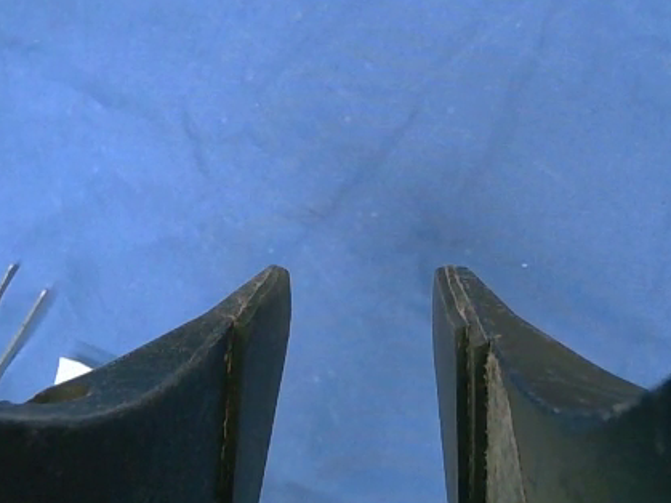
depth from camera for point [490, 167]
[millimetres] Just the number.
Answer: 239
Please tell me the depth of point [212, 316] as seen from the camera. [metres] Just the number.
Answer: 0.110
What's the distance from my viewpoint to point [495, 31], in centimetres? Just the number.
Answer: 23.5
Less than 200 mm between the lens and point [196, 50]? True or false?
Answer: False
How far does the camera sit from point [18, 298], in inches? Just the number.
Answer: 11.3
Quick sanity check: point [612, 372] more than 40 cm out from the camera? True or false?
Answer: False
